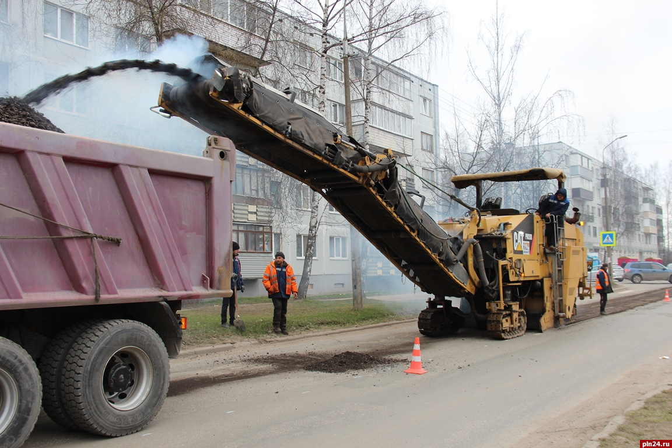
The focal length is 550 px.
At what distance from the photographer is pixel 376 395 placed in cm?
646

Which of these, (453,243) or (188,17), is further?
(188,17)

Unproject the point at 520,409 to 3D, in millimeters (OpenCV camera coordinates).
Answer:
(1991, 2004, 5910)

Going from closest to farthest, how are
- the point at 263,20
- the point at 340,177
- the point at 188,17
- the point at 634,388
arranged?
the point at 634,388, the point at 340,177, the point at 188,17, the point at 263,20

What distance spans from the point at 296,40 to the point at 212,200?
11.6m

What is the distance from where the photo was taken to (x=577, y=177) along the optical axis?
61.0m

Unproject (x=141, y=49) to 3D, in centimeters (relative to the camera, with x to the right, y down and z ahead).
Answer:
(-421, -377, 1184)

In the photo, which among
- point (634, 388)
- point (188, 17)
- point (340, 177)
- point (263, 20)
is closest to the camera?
point (634, 388)

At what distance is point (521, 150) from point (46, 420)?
22199 millimetres

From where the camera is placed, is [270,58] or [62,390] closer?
[62,390]

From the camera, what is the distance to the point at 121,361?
5031mm

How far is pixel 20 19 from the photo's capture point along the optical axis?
12.6 metres

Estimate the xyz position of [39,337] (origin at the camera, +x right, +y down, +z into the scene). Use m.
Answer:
(-2.58, 0.99, 4.77)

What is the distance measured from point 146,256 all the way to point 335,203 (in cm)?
425

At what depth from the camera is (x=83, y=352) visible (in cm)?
469

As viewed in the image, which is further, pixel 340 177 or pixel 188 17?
pixel 188 17

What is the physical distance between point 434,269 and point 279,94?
16.0ft

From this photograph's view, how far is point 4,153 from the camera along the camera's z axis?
4258 mm

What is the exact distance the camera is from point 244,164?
23.5 m

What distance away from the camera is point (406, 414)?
18.6 ft

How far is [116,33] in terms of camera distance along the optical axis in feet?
39.7

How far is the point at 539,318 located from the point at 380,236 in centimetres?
463

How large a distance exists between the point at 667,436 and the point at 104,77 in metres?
7.01
